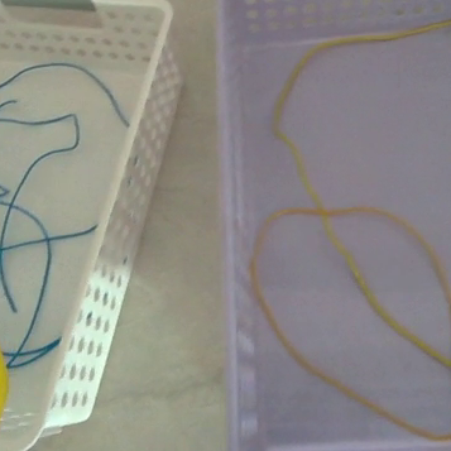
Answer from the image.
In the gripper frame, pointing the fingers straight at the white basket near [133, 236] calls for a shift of 8 cm left and 12 cm down.
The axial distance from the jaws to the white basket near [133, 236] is 22 cm.
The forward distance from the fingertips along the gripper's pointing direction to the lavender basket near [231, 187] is 20 cm.
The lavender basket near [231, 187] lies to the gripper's left.
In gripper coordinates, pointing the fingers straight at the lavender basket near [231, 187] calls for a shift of 1 cm left and 7 cm down.
